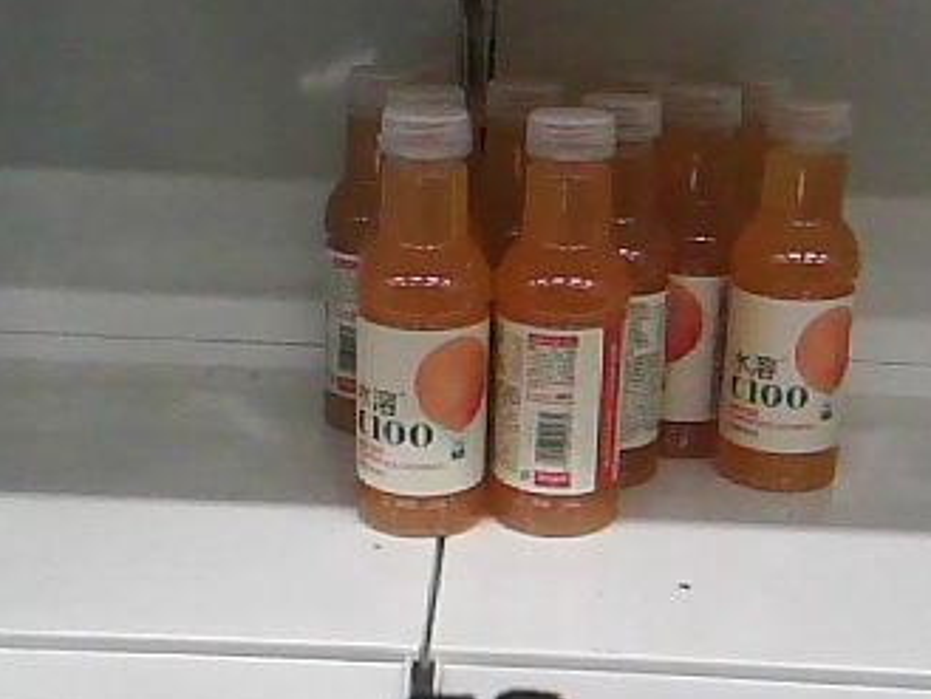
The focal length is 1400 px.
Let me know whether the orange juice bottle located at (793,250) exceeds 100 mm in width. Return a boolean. false
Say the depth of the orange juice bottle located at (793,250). Maybe 689 mm.
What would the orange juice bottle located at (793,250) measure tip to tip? It's about 192 mm long.
